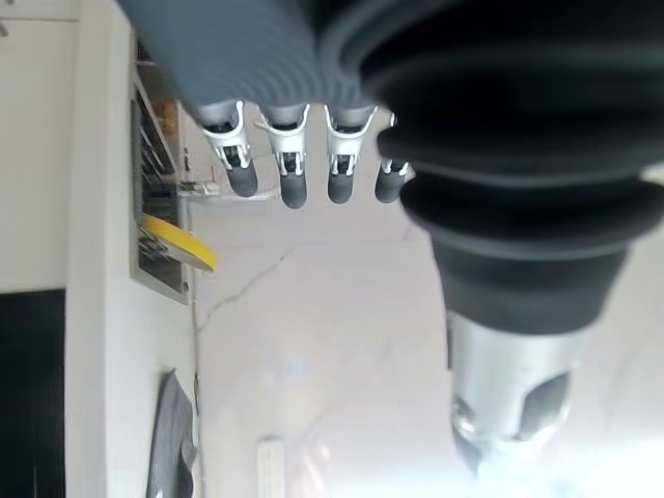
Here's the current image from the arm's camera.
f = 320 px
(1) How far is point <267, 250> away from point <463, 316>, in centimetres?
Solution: about 93.1 centimetres
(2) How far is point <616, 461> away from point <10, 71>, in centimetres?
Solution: about 162.3 centimetres
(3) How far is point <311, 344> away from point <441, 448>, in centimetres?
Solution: about 50.5 centimetres
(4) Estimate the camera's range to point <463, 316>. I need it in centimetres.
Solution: about 7.9 centimetres
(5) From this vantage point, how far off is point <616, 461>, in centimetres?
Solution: about 94.5 centimetres
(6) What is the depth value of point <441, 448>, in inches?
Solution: about 38.2 inches
